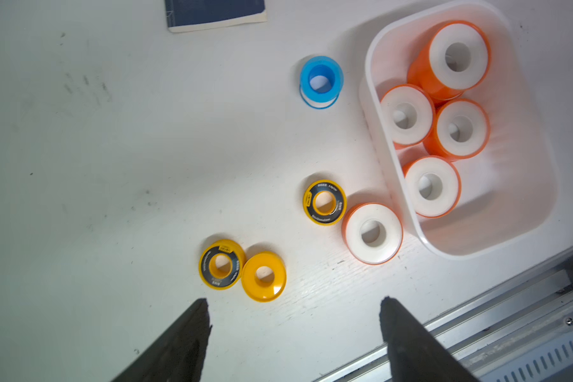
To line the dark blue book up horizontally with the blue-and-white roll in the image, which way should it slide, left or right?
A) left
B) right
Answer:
B
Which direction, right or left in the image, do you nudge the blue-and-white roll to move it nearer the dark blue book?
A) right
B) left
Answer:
B
